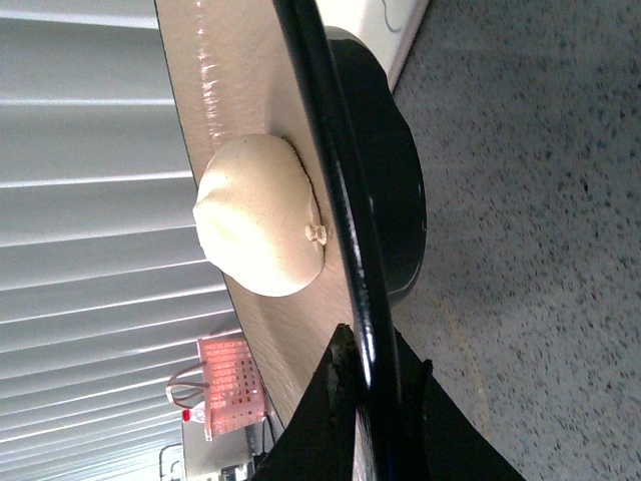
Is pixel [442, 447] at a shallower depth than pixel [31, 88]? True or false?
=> true
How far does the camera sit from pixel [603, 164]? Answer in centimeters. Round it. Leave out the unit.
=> 15
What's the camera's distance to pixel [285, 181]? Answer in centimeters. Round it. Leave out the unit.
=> 14
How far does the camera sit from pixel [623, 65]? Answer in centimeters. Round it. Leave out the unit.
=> 14
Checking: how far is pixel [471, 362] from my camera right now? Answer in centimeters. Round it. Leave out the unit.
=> 24
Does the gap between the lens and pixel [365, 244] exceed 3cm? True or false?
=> true
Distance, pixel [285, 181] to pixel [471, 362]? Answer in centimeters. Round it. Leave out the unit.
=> 17
